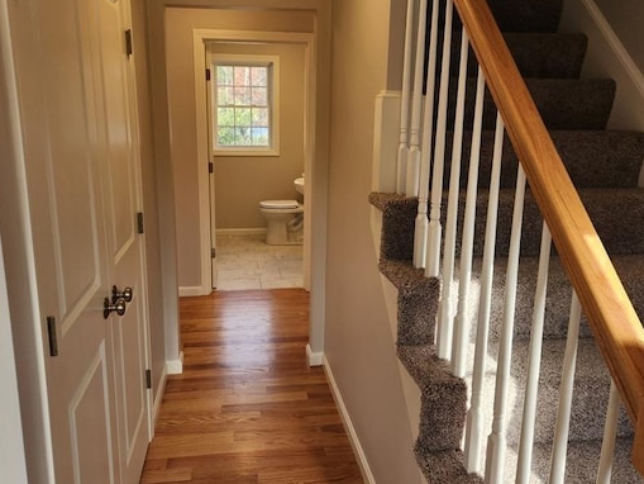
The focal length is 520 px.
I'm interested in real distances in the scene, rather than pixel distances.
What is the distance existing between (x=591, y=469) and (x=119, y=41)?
201 cm

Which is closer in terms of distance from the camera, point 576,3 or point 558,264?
point 558,264

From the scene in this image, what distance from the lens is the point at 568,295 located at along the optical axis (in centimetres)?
155

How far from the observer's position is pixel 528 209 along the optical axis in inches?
68.3

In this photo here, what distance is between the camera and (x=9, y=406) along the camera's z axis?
0.92 m

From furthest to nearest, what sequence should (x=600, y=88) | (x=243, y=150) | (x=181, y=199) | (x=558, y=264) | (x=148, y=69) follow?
(x=243, y=150) → (x=181, y=199) → (x=148, y=69) → (x=600, y=88) → (x=558, y=264)

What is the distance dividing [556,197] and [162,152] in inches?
88.4

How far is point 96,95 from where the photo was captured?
153cm

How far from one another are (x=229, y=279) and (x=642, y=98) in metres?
3.49

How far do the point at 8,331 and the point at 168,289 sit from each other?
2.01 m

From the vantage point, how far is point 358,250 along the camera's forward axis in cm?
220

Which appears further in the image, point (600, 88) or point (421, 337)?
point (600, 88)

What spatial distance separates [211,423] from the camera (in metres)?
2.57

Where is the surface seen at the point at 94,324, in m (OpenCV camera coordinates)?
(-0.64, 0.23, 1.44)

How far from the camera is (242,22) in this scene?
4.04 m

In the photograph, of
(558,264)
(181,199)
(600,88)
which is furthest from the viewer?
(181,199)

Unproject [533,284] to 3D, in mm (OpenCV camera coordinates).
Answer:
(617, 124, 1538)

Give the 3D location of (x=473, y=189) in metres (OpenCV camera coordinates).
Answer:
(0.34, -0.12, 1.19)

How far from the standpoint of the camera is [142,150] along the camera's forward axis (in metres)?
2.30

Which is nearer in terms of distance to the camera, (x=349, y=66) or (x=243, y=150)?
(x=349, y=66)

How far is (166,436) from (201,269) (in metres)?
1.93

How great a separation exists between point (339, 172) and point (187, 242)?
204cm

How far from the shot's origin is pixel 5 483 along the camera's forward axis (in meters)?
0.94
